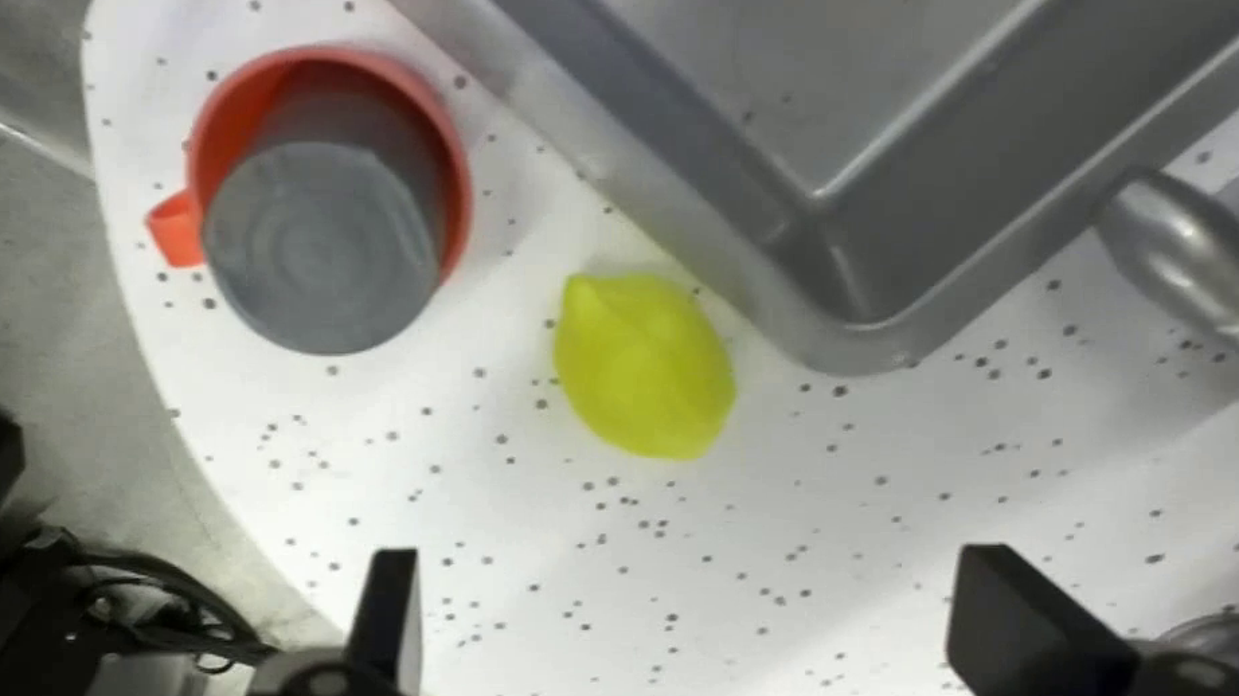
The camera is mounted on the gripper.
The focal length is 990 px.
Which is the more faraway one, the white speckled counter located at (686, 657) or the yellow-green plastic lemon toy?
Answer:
the white speckled counter
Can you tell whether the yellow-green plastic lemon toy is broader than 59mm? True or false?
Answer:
false
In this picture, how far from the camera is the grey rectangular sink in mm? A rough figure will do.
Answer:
about 222mm
